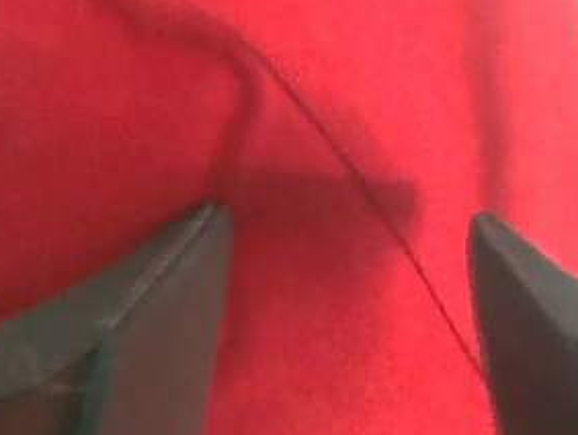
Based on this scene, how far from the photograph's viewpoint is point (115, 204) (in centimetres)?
14.6

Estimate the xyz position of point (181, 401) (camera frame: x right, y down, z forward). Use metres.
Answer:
(-0.015, 0.025, 0.117)

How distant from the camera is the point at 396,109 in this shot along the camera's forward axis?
0.167 meters

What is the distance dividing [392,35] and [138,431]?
99mm

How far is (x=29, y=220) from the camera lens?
0.140 m

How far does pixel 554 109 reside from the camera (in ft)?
0.602

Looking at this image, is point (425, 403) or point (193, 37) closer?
point (193, 37)

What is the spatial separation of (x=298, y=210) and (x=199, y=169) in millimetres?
24

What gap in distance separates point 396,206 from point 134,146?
0.059 meters

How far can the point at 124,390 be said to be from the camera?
89 millimetres

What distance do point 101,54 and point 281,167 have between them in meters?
0.042

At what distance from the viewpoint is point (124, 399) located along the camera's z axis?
0.089 metres

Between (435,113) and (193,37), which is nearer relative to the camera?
(193,37)

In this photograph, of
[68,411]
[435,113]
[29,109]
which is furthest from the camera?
[435,113]

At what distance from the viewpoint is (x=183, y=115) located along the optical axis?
149 mm

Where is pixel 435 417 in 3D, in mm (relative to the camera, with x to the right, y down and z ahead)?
(35, 47, 193)

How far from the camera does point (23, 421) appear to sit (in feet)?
0.206

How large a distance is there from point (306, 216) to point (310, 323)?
0.91 inches

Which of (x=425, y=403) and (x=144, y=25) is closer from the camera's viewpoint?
(x=144, y=25)

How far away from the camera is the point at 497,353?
0.116m

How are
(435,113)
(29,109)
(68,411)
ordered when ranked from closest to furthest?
(68,411), (29,109), (435,113)

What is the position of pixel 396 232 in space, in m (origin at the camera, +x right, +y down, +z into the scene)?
(0.024, 0.003, 0.177)

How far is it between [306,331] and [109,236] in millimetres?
49
